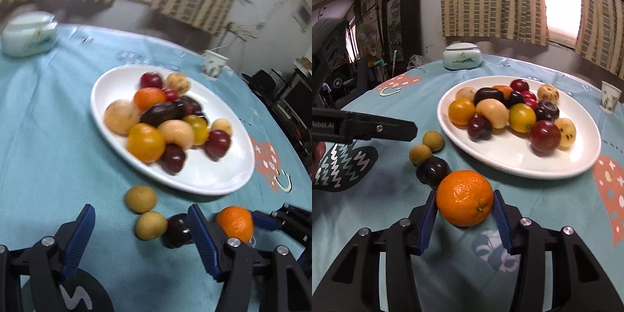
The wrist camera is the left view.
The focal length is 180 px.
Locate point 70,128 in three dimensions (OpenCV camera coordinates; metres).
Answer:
(-0.099, -0.034, 0.191)

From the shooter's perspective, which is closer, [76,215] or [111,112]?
[76,215]

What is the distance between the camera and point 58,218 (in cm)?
12.8

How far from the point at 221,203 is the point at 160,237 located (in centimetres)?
9.6

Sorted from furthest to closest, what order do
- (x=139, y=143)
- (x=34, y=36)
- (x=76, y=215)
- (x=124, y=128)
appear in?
1. (x=34, y=36)
2. (x=124, y=128)
3. (x=139, y=143)
4. (x=76, y=215)

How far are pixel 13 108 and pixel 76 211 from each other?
16.4cm

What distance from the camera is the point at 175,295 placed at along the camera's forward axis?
0.123 metres

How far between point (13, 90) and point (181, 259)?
306 mm

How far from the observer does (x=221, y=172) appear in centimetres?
23.5

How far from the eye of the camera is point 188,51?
59.3cm

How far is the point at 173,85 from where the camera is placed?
0.298 metres

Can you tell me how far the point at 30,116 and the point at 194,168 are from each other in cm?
21.8

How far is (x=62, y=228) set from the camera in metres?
0.081

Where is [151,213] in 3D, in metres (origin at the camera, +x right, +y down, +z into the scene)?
(-0.003, 0.049, 0.148)

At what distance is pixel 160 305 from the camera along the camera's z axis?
0.368ft

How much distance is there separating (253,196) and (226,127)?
115 millimetres

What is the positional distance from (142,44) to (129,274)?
0.560 m

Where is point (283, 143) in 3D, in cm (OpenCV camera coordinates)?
(36.1, -3.6, 40.9)

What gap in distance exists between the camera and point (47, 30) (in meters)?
0.242

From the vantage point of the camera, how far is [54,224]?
123mm

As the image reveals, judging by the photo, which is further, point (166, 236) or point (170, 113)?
point (170, 113)

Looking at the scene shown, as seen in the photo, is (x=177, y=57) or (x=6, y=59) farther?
(x=177, y=57)

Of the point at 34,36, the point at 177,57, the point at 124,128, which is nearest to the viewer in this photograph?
the point at 124,128
